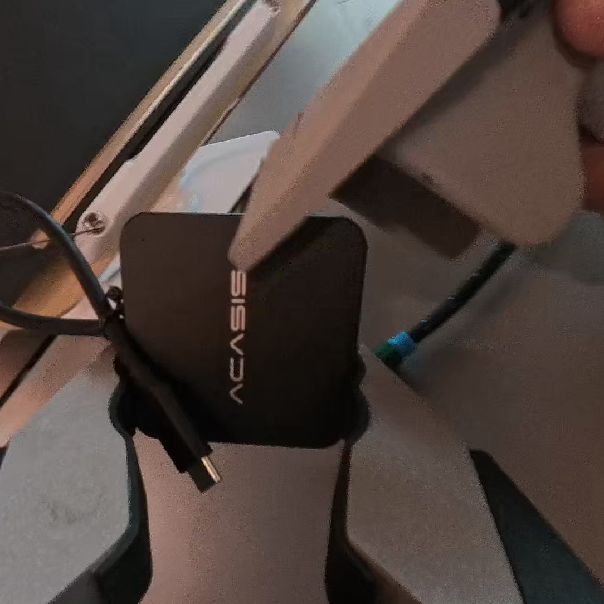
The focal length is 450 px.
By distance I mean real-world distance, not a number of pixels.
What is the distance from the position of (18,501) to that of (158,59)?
0.915ft

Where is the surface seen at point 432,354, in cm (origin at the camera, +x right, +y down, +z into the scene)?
(5.5, 2.6, 20.3)

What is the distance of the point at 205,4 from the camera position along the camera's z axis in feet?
1.01

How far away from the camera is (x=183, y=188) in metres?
0.45

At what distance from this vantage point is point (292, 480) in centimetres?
18.8

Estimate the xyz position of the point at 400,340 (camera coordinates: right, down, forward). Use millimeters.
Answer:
(40, 19, 196)

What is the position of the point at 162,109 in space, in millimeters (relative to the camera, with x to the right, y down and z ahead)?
(-83, -106, 277)

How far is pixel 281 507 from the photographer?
7.12 inches

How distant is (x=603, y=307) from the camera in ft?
0.61

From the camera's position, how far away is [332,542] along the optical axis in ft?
0.23

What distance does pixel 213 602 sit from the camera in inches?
6.42

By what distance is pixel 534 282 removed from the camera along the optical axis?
0.675ft

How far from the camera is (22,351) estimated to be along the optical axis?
0.41 metres
